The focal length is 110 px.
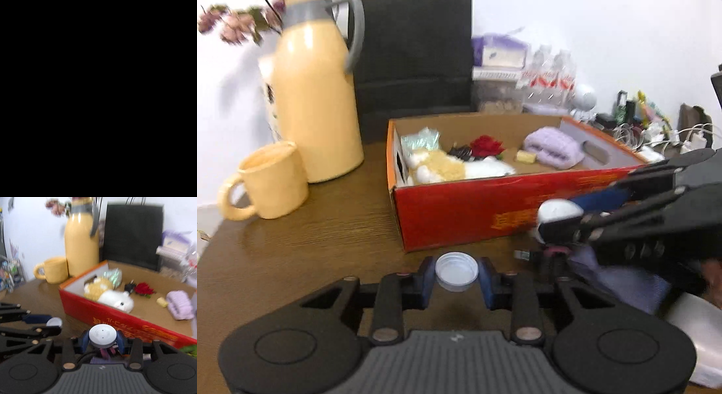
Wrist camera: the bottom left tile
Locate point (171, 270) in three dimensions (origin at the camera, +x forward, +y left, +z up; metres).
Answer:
(0.358, -0.274, 0.100)

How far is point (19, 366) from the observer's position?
42mm

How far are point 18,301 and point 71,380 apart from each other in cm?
37.5

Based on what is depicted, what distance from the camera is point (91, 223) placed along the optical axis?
0.340m

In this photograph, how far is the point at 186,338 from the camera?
121 mm

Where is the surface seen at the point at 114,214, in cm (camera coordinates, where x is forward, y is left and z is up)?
(38.9, -6.5, 34.9)

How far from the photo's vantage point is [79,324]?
236 mm

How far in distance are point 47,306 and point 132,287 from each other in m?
0.253

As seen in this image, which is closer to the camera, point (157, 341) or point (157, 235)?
point (157, 341)

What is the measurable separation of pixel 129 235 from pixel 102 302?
0.334 metres

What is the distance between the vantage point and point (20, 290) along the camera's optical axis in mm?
377

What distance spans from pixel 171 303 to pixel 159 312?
4.4 cm

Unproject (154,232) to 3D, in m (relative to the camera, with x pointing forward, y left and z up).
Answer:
(0.337, -0.205, 0.242)

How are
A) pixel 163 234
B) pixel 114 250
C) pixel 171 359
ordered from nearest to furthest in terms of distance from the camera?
pixel 171 359, pixel 163 234, pixel 114 250

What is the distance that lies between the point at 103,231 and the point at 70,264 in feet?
0.736

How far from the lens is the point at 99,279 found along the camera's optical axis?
0.295m

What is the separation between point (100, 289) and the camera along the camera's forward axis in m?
0.253

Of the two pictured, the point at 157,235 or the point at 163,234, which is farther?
the point at 157,235

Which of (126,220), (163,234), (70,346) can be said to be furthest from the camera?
(126,220)

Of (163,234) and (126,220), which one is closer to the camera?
(163,234)

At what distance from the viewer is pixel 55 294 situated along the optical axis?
338mm

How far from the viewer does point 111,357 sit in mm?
150

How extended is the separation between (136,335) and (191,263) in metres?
0.421
